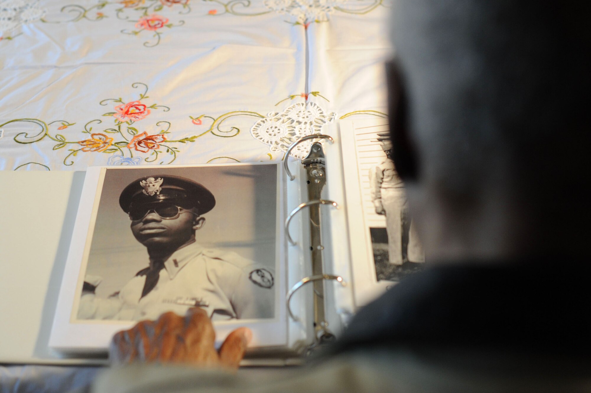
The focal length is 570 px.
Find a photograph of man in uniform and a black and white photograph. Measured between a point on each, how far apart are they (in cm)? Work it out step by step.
Photograph of man in uniform: at (179, 259), depth ~ 59.5 cm
Black and white photograph: at (182, 244), depth ~ 60.6 cm
Difference in the image plane ~ 1.5 cm
Depth difference = 60.6 - 59.5 = 1.1 cm
Straight-line distance = sqrt(difference in the image plane**2 + depth difference**2) = sqrt(1.5**2 + 1.1**2) = 1.9 cm
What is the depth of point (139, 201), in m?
0.643
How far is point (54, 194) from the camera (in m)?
0.665
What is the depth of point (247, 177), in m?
0.666
